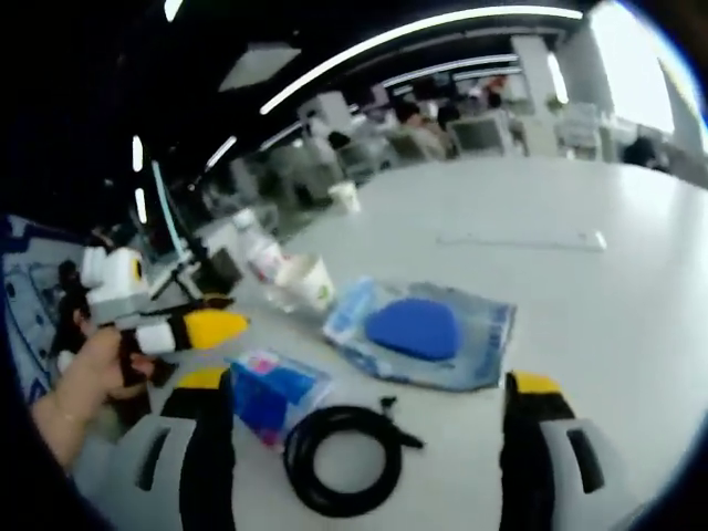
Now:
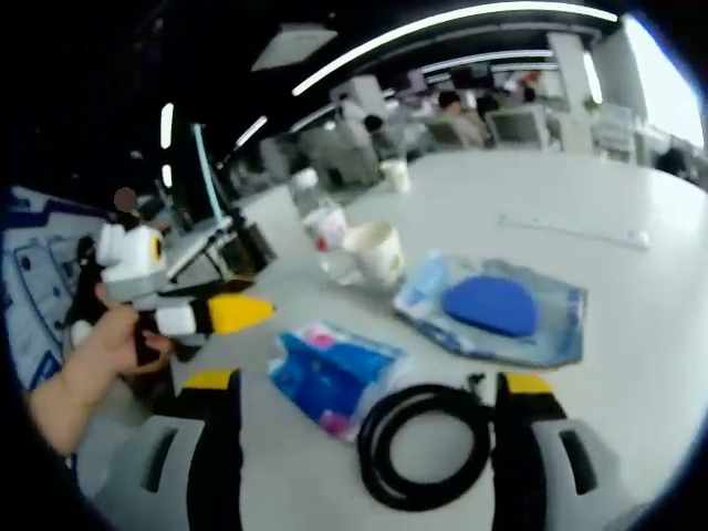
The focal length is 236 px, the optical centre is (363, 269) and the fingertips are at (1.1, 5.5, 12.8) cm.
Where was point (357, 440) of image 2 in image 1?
[284, 454]
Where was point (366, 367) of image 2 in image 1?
[295, 390]
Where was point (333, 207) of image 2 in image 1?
[269, 242]
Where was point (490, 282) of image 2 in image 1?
[414, 305]
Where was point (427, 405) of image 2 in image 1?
[343, 424]
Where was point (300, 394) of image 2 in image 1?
[245, 413]
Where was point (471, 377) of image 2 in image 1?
[383, 400]
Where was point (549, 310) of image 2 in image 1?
[470, 332]
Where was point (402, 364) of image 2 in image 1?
[324, 387]
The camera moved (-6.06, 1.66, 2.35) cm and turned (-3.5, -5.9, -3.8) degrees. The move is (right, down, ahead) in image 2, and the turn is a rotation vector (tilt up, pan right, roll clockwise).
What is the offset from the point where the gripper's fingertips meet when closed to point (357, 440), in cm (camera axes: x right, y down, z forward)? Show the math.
In image 1: (284, 454)
Lens distortion: too large to triangulate
Estimated depth ~ 14.9 cm
Right of the camera ~ -0.5 cm
Down from the camera ~ 13.5 cm
From the fingertips = (right, down, depth) - fingertips = (-0.5, 13.5, 14.9) - (1.1, 5.5, 12.8) = (-1.6, 8.0, 2.1) cm
Would the fingertips close on that exact spot? no
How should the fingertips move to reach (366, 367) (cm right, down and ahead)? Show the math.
In image 1: (295, 390)
Lens distortion: too large to triangulate
Estimated depth ~ 21.7 cm
Right of the camera ~ 0.3 cm
Down from the camera ~ 9.7 cm
From the fingertips = (right, down, depth) - fingertips = (0.3, 9.7, 21.7) - (1.1, 5.5, 12.8) = (-0.8, 4.2, 8.9) cm
Would the fingertips close on that exact spot? no
